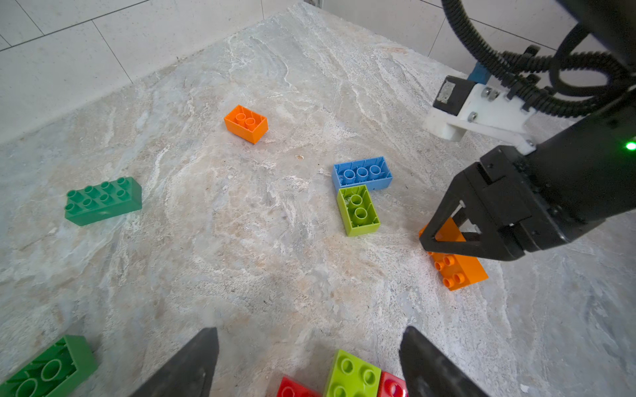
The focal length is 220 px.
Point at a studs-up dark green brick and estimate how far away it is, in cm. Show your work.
Pixel: (104, 200)
Edges: (98, 184), (107, 218)
Apparent size = √((107 − 98)² + (218 − 184)²) = 35 px
Real size ≈ 3.7 cm
Depth = focal length × real size / apparent size = 220 × 3.7 / 35 = 23.3 cm
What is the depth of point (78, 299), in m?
0.205
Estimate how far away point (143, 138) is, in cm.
30.2
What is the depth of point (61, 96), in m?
0.326
